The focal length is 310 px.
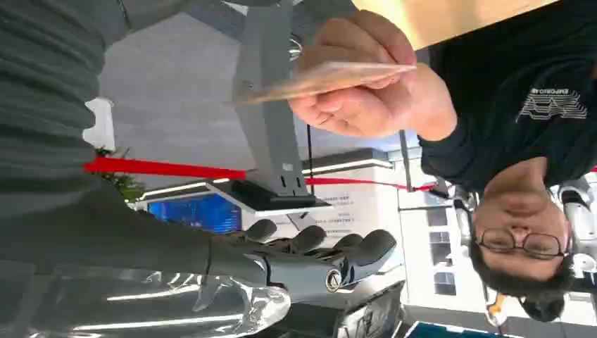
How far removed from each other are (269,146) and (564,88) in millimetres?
945

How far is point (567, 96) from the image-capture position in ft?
2.430

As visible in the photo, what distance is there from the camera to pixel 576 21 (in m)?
0.701

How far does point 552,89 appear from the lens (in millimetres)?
739

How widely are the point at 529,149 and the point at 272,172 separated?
2.809 feet

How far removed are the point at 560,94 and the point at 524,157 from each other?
17.7 cm

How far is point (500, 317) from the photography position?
1580 mm

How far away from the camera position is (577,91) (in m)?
0.741

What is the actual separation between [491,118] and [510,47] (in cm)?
18.7

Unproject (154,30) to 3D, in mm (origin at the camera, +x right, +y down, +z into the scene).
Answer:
(-887, -863, 1855)

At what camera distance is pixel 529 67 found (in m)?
0.720

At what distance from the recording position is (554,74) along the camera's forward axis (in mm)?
737

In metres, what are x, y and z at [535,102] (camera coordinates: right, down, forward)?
(0.579, -0.168, 0.739)

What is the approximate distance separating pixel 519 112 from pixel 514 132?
0.172ft

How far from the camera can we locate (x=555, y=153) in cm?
73.9

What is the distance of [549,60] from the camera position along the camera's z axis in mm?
716

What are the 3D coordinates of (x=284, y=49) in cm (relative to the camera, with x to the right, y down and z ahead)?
(-6.7, -56.9, 142.3)
